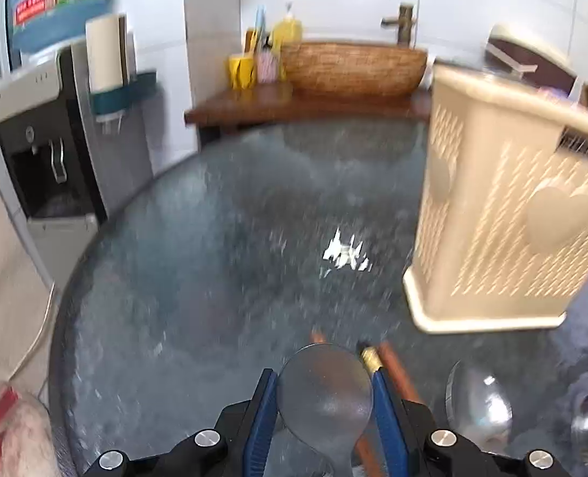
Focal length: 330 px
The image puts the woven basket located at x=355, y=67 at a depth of 66.1 cm.
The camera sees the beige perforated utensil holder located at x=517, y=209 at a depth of 14.0 cm.
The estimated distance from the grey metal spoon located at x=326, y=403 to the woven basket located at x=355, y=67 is 72.0 cm.
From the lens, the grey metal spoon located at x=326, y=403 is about 11.0 cm away.
